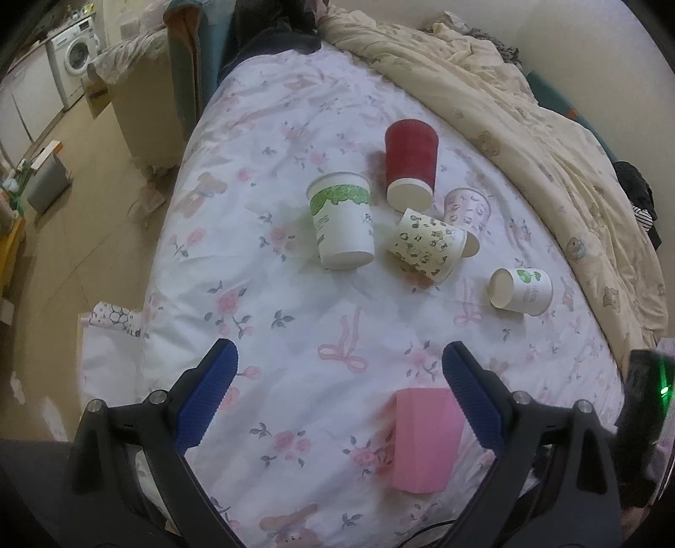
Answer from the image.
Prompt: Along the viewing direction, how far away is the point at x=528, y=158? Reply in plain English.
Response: It's roughly 40.9 centimetres from the lens.

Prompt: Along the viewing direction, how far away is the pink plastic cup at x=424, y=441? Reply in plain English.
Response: It's roughly 17.6 centimetres from the lens.

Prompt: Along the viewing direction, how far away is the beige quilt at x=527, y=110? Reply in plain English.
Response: It's roughly 61.1 centimetres from the lens.

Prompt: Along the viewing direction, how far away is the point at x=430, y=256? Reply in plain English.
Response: It's roughly 25.7 centimetres from the lens.

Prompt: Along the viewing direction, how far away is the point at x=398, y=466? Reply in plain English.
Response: It's roughly 17.8 centimetres from the lens.

